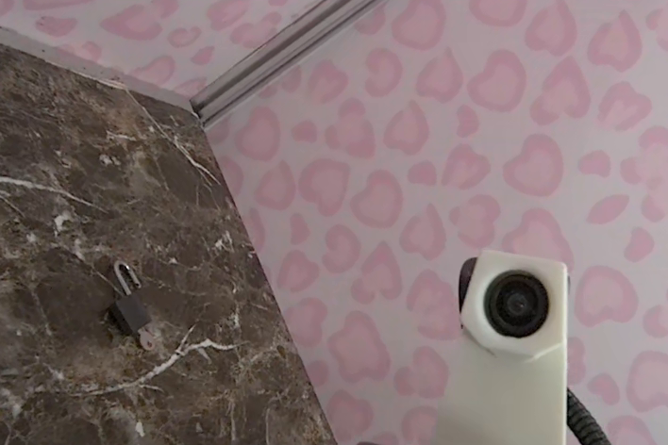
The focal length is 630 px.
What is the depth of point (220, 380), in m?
0.620
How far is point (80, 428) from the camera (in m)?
0.451
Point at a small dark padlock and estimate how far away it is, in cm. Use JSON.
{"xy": [130, 314], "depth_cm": 53.6}
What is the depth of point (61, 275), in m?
0.500
